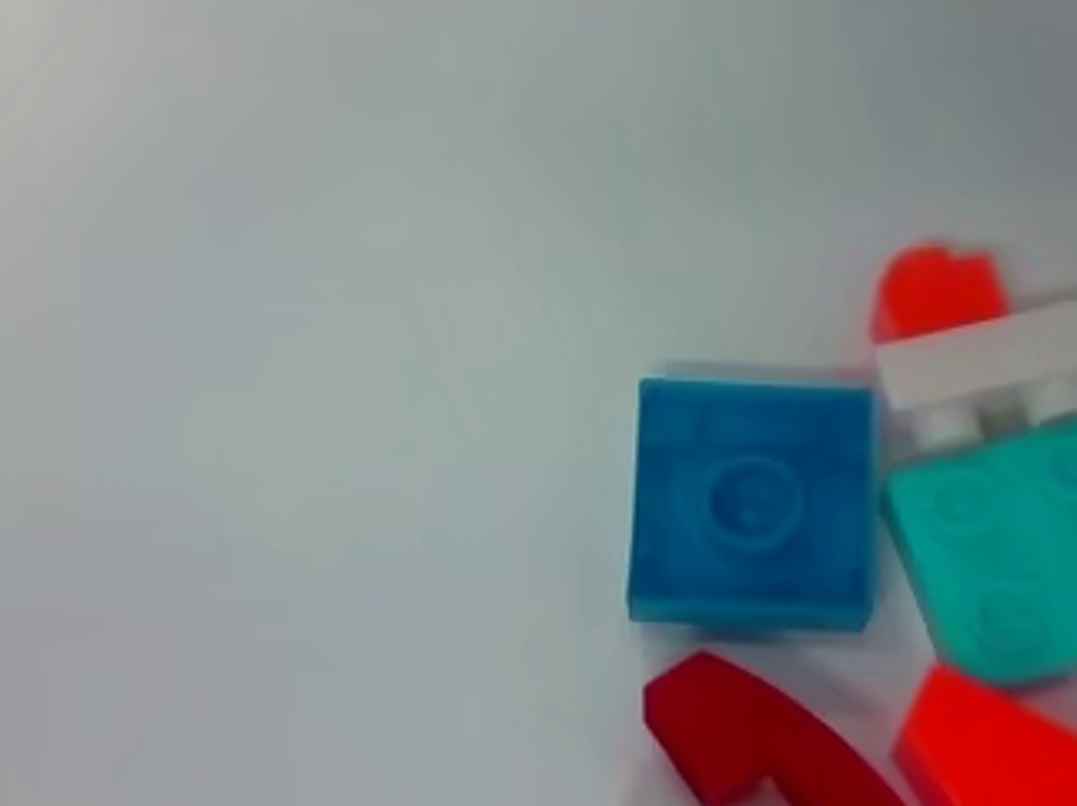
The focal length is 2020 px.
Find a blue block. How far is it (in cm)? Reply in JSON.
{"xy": [757, 476], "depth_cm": 26.6}
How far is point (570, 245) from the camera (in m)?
0.292
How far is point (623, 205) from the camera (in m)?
0.295
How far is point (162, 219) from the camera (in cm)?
29.5
